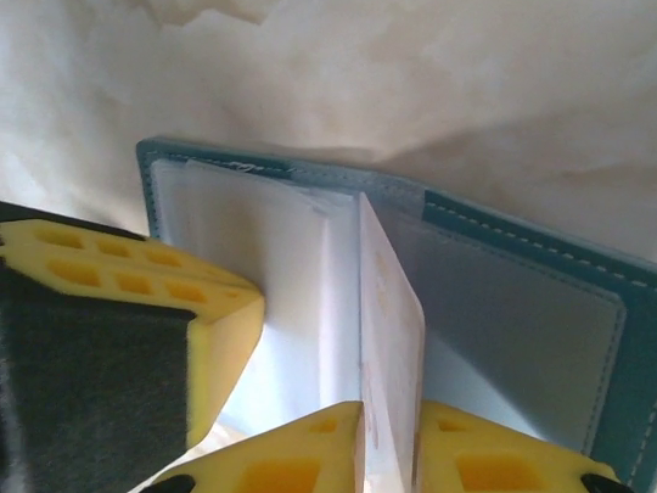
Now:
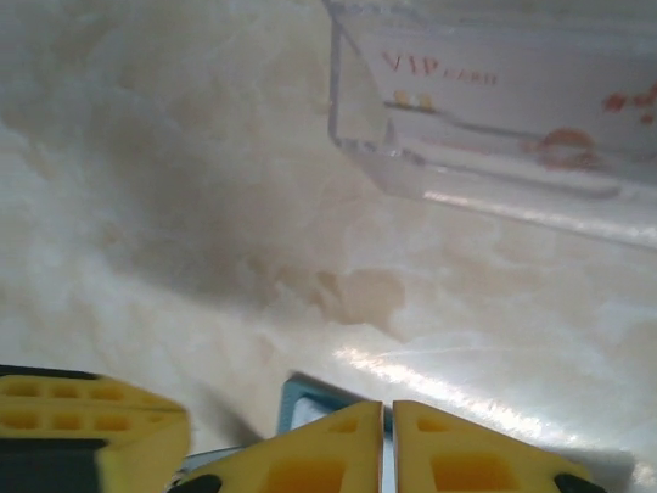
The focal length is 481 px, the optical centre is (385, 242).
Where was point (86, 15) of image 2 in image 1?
out of view
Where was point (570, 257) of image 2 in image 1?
out of view
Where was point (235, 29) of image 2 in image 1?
out of view
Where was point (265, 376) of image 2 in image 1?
[122, 152]
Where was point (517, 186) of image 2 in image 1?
out of view
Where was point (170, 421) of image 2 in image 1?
moved
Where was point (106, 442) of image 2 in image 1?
moved
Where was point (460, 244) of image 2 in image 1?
out of view
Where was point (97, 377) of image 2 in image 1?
moved
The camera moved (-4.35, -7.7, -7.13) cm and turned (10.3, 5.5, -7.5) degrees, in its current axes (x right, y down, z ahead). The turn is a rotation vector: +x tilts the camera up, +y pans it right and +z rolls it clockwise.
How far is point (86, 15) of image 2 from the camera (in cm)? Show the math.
In image 1: out of view, so can't triangulate
Depth by eye ≈ 23.1 cm
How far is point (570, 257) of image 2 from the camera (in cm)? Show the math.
In image 1: out of view, so can't triangulate
Depth by eye ≈ 16.2 cm
